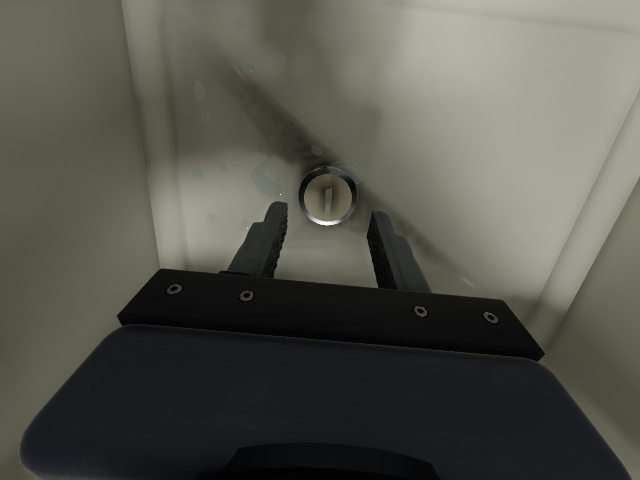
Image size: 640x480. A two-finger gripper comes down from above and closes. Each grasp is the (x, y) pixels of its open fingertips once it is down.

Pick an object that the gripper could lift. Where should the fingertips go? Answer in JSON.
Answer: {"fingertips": [[293, 199], [361, 194]]}

